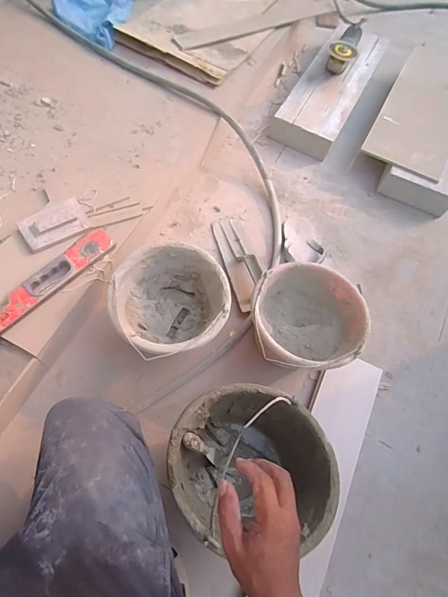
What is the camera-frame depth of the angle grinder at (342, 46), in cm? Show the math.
Edge pixels: (361, 26), (325, 70)
Real span across the line of sight ≈ 18.2 cm
Apparent span = √((361 - 325)² + (70 - 26)²) = 57 px
Focal length ≈ 350 px
Distance = focal length × real span / apparent span = 350 × 18.2 / 57 = 111.8 cm
